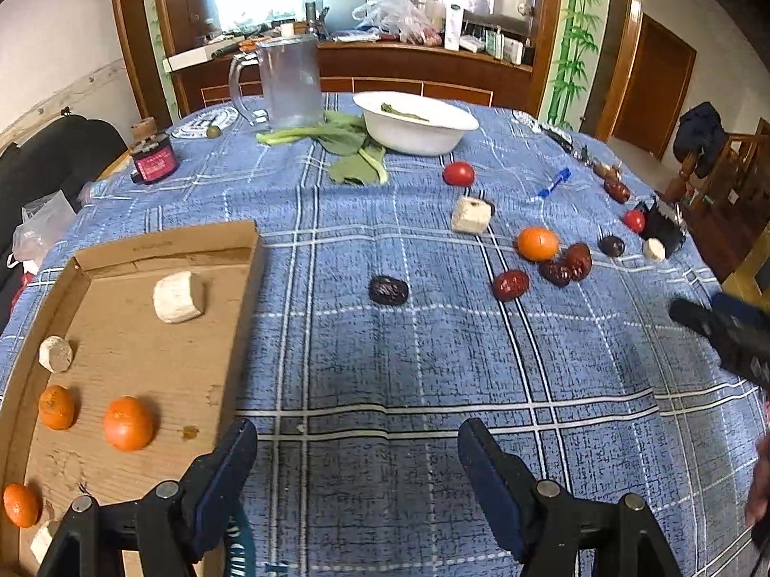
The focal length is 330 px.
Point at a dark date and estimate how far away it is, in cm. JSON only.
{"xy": [388, 290], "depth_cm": 21.0}
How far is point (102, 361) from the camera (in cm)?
19.2
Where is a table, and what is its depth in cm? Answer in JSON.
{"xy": [412, 380], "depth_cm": 18.9}
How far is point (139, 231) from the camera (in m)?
0.260
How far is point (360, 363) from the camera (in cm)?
19.3
